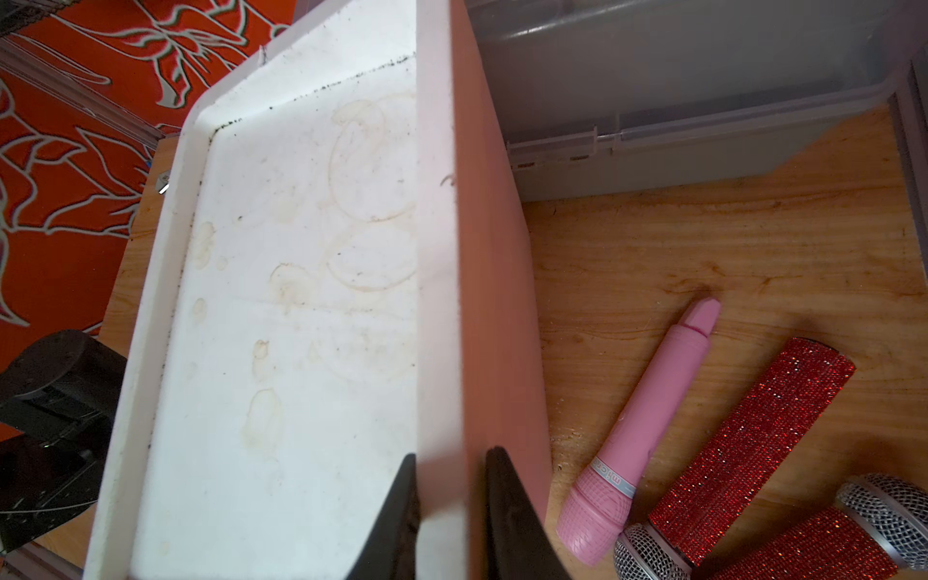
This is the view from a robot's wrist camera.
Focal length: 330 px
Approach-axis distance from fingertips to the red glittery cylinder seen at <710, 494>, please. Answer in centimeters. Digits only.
9.4
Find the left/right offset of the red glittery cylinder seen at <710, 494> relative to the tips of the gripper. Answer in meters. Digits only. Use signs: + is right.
0.192
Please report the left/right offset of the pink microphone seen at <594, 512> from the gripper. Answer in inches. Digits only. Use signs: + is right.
4.4
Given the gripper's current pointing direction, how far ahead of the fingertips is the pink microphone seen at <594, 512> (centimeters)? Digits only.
9.8
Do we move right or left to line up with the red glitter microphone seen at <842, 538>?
right
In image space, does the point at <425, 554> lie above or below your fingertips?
below
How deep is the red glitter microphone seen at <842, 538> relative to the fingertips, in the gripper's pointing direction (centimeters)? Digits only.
6.5
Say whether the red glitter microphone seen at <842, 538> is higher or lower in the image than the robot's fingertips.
lower
